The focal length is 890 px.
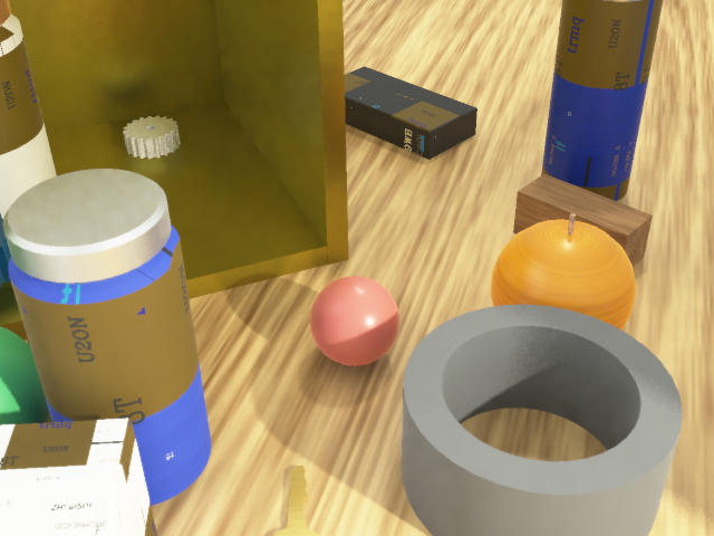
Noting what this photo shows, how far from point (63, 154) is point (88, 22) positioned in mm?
88

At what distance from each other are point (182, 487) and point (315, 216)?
0.190m

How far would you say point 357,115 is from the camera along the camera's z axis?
24.76 inches

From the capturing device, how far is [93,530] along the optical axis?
270mm

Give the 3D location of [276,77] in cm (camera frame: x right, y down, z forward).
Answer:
(-4.6, -10.9, 50.8)

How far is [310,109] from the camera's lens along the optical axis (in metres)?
0.462

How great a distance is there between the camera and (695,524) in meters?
0.352

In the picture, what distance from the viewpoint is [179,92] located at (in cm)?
63.1

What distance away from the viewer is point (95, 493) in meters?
0.282

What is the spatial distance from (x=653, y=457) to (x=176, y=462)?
18.0 cm

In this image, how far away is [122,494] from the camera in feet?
0.955

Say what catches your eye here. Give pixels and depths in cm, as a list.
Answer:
- jar [112,315]: 29.9 cm
- box [406,113]: 60.7 cm

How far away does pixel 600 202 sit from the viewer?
49.6 centimetres

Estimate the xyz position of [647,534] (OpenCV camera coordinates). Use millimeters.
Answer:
(113, 103, 347)

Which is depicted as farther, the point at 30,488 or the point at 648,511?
the point at 648,511

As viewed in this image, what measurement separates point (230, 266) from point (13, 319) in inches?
4.45
